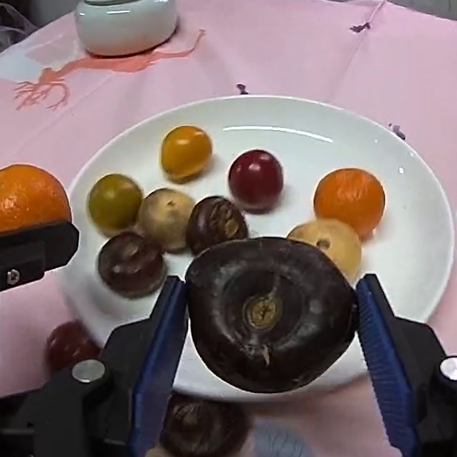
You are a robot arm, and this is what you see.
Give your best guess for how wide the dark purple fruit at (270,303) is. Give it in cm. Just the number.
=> 4.4
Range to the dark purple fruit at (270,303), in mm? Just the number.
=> 111
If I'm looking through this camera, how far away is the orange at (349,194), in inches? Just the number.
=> 10.5
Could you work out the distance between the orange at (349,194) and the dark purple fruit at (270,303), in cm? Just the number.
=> 16.4
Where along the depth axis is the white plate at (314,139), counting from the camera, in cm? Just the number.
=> 35.3
